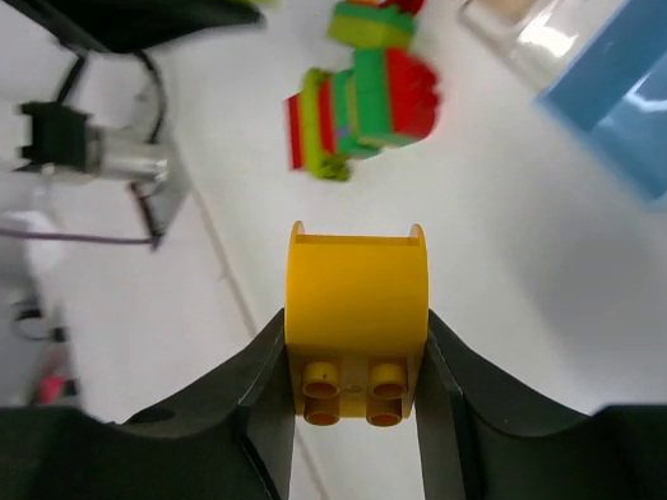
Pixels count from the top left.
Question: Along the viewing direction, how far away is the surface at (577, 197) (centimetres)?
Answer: roughly 28.5 centimetres

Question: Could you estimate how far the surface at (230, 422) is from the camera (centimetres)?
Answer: roughly 7.1 centimetres

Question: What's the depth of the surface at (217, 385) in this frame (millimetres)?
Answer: roughly 89 millimetres

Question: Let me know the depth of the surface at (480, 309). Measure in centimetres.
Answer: roughly 33.2 centimetres

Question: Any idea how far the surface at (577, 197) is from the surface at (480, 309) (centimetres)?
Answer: roughly 9.6 centimetres

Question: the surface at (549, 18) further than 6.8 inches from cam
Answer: yes

